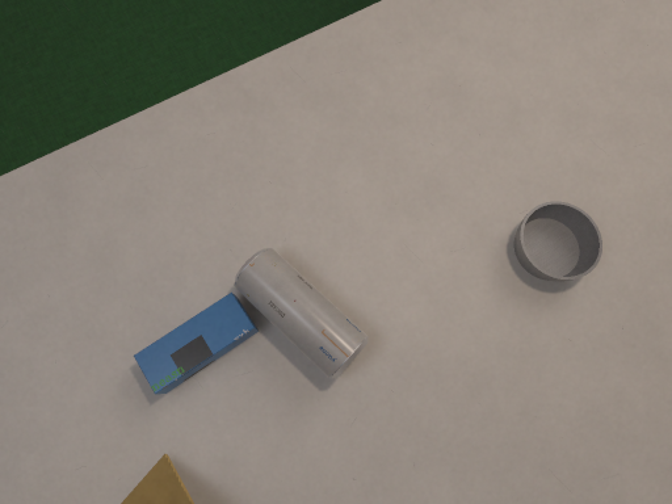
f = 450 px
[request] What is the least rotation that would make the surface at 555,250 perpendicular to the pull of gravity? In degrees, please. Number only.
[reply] 0
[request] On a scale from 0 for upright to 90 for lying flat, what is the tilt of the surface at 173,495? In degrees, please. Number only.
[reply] 53
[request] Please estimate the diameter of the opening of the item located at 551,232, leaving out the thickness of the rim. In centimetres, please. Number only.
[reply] 7.7
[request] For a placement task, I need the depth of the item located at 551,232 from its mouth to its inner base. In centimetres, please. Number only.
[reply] 2.8
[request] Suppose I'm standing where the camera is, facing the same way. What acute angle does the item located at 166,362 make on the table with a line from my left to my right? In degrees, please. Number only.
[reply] 35
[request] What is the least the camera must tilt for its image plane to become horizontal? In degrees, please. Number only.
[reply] 16
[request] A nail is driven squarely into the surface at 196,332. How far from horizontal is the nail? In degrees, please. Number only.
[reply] 90
